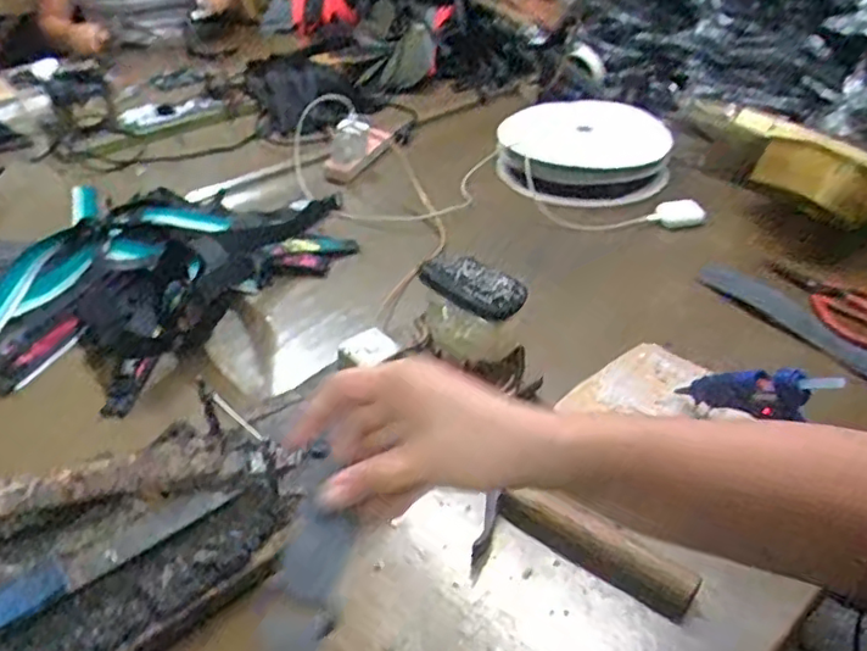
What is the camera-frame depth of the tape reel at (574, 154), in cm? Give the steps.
Edge pixels: (496, 148), (672, 148)
Actual span across the line of sight ≈ 26.2 cm
Span in pixels = 672 - 496 = 176 px
Focal length ≈ 710 px
Distance = focal length · actual span / span in pixels = 710 · 26.2 / 176 = 105.7 cm
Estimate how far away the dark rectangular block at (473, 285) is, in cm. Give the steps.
Edge pixels: (425, 263), (520, 309)
Actual span across the line of sight ≈ 9.4 cm
Span in pixels = √((520 - 425)² + (309 - 263)²) = 106 px
Distance = focal length · actual span / span in pixels = 710 · 9.4 / 106 = 63.0 cm
